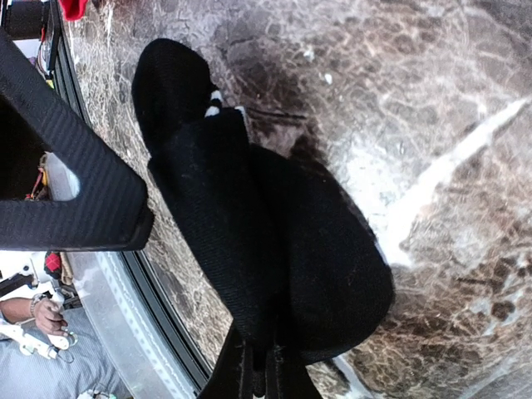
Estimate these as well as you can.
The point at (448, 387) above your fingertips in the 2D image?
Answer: No.
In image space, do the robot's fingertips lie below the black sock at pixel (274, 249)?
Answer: Yes.
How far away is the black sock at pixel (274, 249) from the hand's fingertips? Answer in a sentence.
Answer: The gap from the gripper tips to the black sock at pixel (274, 249) is around 4.6 centimeters.
